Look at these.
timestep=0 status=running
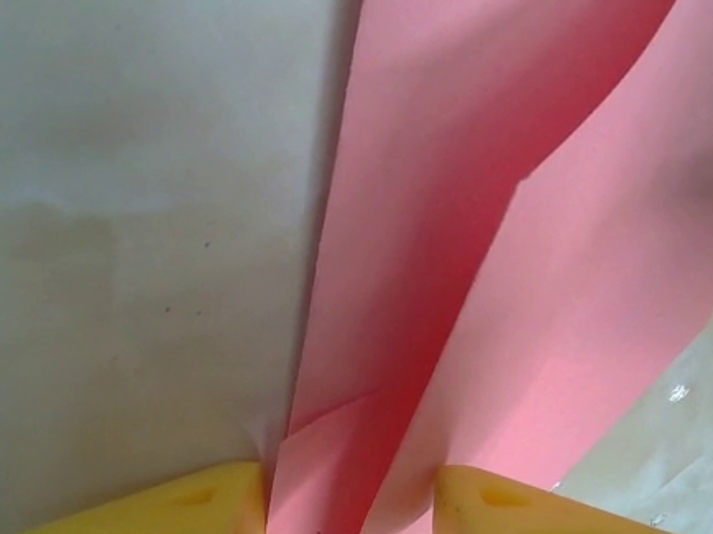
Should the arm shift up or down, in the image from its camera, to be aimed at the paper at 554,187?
up
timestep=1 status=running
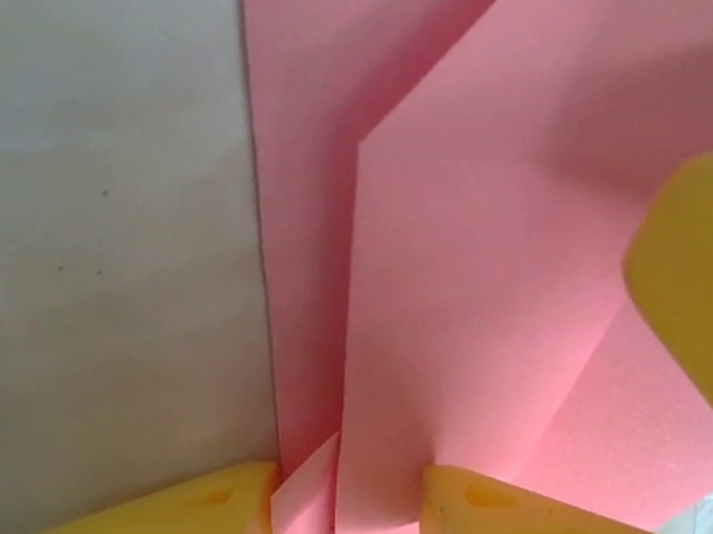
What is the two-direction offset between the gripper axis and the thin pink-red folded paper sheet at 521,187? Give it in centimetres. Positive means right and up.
2.1, 4.4
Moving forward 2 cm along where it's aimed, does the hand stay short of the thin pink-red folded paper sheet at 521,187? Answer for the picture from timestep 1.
No.
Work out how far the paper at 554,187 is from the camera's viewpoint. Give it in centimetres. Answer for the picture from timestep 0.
9.6
